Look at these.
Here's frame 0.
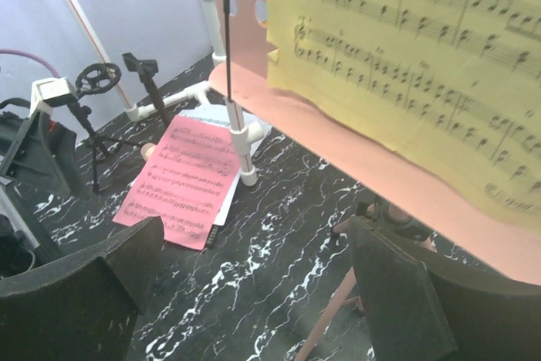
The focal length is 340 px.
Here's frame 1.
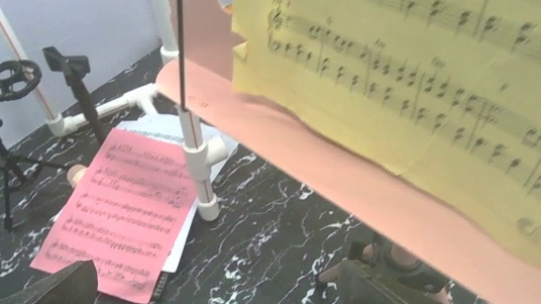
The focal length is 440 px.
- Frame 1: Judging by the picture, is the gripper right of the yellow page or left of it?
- Left
